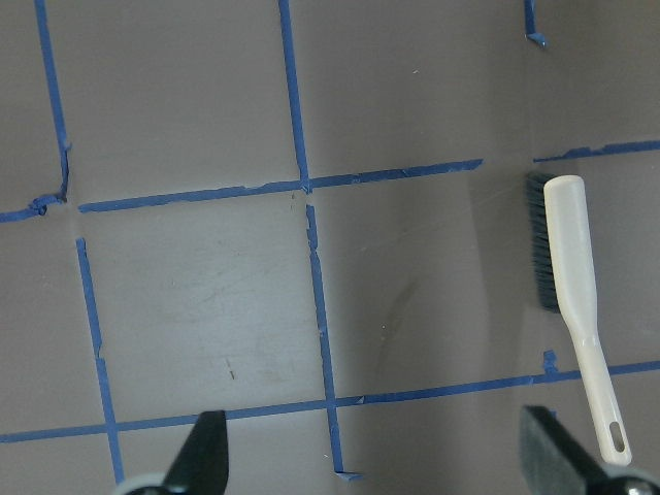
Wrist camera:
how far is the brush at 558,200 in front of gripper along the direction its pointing Around 29.5 cm to go.
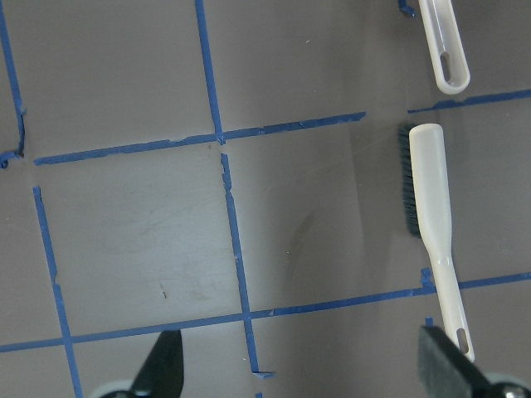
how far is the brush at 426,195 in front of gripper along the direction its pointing Around 28.3 cm to go.
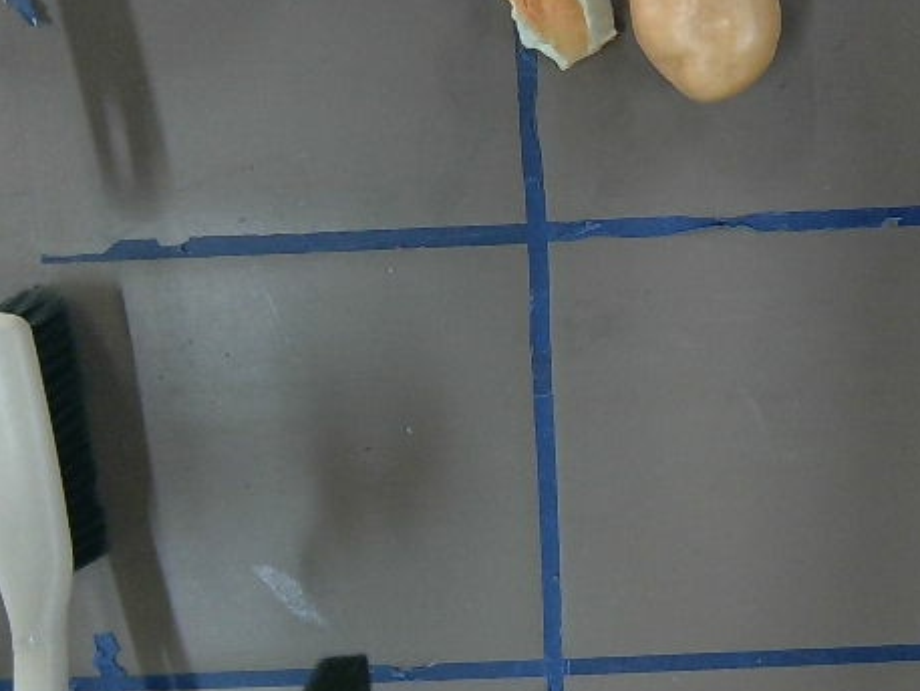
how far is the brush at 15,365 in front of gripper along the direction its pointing Around 26.8 cm to go.
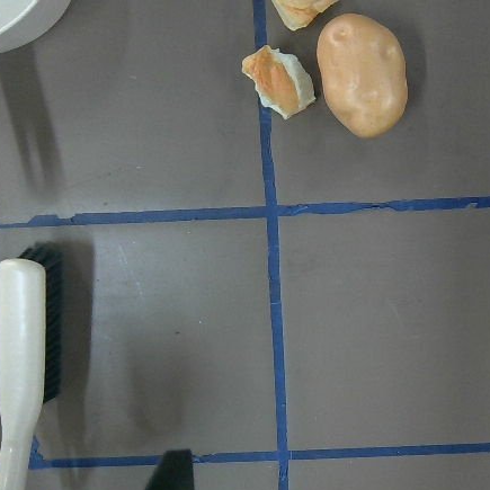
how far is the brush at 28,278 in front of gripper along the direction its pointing Around 28.1 cm to go.
